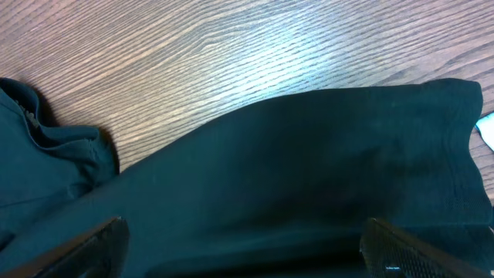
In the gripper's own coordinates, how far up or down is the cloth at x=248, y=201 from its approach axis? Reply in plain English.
The TCP, moving up or down in the end effector's frame to center on the cloth at x=248, y=201, needs to go 79 millimetres down.
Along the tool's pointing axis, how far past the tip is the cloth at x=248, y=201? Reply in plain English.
Measured along the approach axis, the fingertips are short of the cloth at x=248, y=201 by 115 millimetres.
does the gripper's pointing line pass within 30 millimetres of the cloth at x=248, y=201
No.
